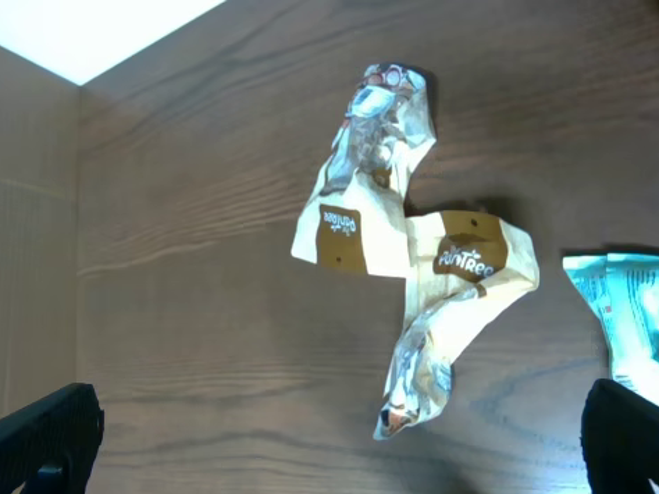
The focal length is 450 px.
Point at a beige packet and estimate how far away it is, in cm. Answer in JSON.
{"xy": [352, 221], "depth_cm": 43.5}
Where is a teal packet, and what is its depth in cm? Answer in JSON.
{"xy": [623, 283], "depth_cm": 32.8}
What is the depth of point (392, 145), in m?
0.45
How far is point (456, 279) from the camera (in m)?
0.39
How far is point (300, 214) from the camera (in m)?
0.52
